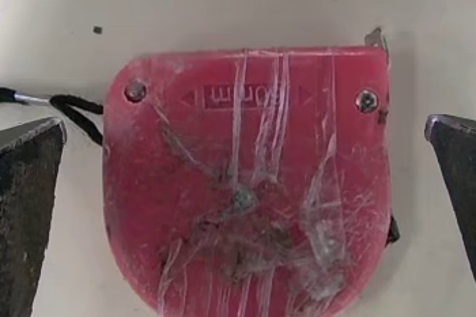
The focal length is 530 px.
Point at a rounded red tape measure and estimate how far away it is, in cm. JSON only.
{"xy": [250, 185], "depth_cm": 9.5}
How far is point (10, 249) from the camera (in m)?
0.07
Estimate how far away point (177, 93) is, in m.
0.10
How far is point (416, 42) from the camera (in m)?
0.12
